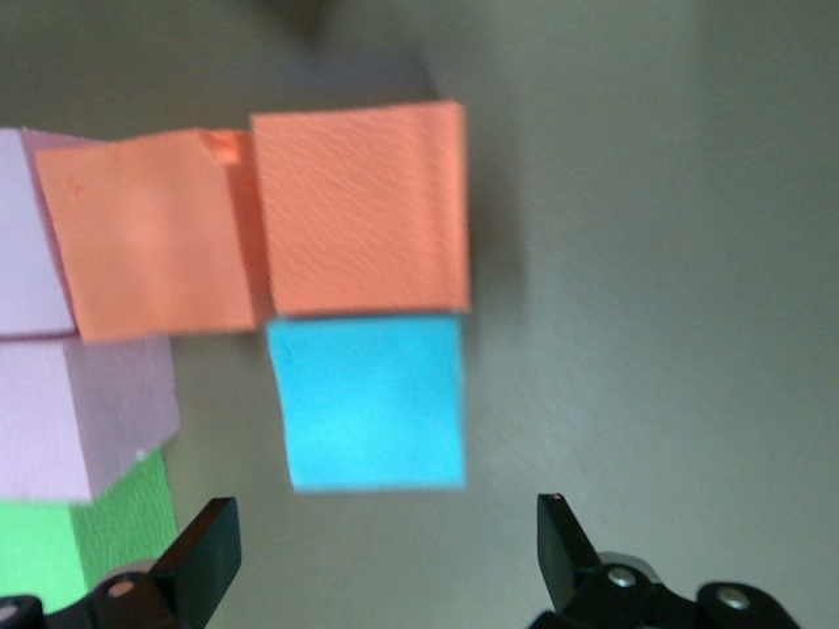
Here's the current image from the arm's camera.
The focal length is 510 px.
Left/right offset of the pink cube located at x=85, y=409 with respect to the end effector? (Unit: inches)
Close to 4.2 inches left.
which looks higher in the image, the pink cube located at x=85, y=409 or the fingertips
In the image, the pink cube located at x=85, y=409 appears higher than the fingertips.
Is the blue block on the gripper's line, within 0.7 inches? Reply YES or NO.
NO
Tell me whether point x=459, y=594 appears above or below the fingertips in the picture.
Point x=459, y=594 appears below the fingertips in the picture.
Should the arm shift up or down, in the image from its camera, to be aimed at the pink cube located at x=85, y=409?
Up, in its own frame.
